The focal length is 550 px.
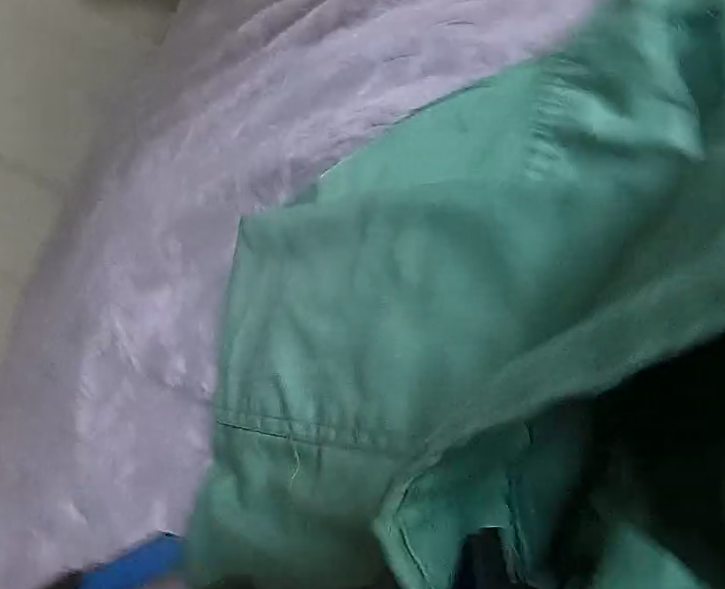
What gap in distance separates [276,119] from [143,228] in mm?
147

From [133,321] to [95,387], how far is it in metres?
0.06

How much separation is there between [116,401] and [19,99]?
73.19 inches

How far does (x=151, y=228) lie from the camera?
15.10 inches

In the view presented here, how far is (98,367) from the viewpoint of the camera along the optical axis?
1.167ft

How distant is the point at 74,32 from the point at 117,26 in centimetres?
17.6

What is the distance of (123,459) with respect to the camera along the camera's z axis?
0.952 feet

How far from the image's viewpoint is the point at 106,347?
359 millimetres

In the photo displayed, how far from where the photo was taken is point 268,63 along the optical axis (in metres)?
0.38

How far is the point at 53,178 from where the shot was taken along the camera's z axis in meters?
1.74

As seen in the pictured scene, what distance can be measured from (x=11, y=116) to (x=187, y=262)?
6.030ft

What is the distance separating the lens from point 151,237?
0.37 m

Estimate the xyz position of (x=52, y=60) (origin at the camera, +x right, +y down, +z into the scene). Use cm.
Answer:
(-115.1, -91.8, 166.0)

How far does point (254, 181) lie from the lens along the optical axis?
0.30m

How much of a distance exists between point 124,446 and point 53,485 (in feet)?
0.41

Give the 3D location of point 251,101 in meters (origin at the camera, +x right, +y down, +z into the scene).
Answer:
(-0.080, -0.138, 0.365)

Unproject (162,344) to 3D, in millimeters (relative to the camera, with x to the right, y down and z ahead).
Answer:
(-116, 24, 301)

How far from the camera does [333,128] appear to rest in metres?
0.28
